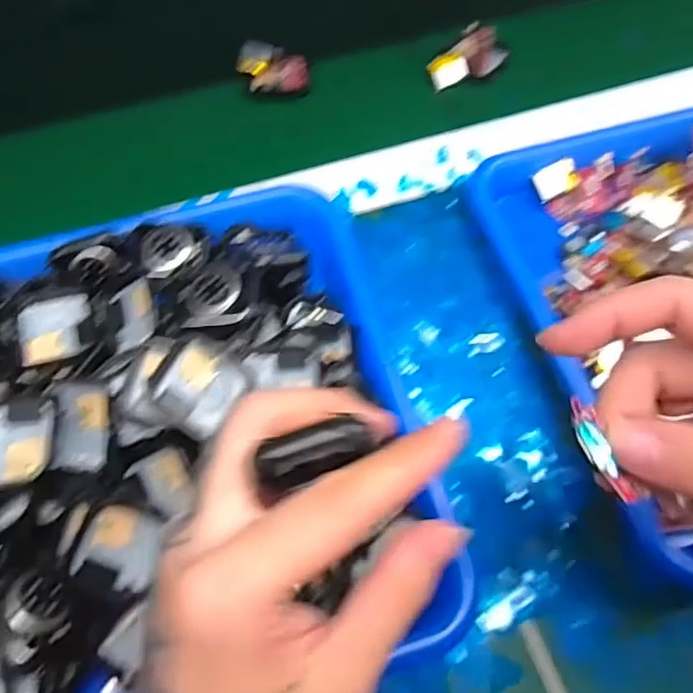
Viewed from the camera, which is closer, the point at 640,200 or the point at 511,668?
the point at 511,668

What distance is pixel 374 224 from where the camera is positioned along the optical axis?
0.382 m

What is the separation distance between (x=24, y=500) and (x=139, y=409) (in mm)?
59

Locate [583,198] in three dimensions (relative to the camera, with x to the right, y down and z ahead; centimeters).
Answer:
(14.7, -9.4, 38.8)

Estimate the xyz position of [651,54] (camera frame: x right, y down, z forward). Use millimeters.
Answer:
(705, -682, 1408)

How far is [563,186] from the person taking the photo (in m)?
0.380

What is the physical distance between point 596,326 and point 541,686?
0.182m

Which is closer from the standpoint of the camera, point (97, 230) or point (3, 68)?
point (97, 230)

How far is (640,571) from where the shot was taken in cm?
31.8

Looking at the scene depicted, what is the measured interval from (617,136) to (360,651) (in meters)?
0.327

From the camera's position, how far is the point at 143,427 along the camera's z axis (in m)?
0.284

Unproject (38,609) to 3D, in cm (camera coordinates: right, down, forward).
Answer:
(-12.2, 10.2, 24.7)

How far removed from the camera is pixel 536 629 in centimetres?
30.9

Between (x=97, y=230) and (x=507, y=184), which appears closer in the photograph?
(x=97, y=230)

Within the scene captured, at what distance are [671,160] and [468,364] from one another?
187 millimetres

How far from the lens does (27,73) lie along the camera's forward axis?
3.459 feet

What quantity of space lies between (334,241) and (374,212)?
0.164 ft

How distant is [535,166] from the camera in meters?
0.377

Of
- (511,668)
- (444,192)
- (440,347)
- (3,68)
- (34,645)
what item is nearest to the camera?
(34,645)

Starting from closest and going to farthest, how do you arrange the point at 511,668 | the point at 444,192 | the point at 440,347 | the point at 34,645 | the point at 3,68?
the point at 34,645 → the point at 511,668 → the point at 440,347 → the point at 444,192 → the point at 3,68

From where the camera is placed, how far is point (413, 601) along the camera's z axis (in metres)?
0.199

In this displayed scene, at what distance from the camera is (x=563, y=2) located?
4.955 ft

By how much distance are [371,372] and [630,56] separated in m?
1.482
